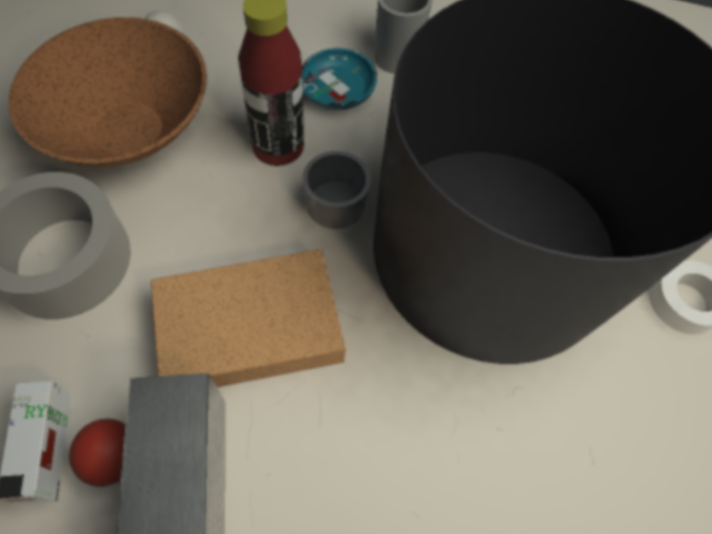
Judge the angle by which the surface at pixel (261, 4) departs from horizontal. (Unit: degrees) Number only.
0
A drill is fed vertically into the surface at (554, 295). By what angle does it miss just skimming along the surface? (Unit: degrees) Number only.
1
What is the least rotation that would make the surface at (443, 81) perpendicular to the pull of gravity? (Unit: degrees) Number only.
89
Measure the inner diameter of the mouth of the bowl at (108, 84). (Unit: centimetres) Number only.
16
